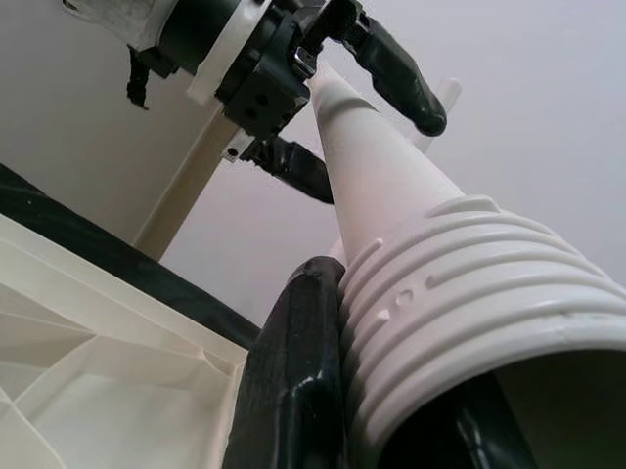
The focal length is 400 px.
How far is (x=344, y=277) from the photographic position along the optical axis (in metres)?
0.075

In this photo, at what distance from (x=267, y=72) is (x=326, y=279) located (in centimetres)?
10.1

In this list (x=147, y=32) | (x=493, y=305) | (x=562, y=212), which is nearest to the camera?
(x=493, y=305)

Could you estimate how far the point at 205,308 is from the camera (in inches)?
22.63

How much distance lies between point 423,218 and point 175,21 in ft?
0.423

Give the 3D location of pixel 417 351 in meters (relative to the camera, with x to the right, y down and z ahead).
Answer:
(0.016, 0.019, 0.062)

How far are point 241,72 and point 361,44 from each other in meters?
0.058

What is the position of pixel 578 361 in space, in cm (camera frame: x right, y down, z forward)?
(5.3, 2.7, 8.0)

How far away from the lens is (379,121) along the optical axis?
149 mm

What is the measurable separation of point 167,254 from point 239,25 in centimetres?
50.4

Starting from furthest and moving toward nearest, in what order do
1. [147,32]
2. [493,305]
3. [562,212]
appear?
[562,212], [147,32], [493,305]

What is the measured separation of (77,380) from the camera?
274 millimetres

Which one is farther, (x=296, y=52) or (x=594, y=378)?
(x=296, y=52)

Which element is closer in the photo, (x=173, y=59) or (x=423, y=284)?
(x=423, y=284)

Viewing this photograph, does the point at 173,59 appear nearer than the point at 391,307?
No

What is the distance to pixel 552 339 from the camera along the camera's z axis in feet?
0.189

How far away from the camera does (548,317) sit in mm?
60

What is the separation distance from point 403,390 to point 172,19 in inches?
5.86

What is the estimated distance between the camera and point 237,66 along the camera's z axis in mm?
153

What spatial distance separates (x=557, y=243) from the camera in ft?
0.223

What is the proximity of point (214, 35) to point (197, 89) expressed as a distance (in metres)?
0.021

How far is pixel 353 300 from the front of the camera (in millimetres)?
70

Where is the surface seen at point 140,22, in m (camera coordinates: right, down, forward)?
(-0.065, -0.077, 0.148)
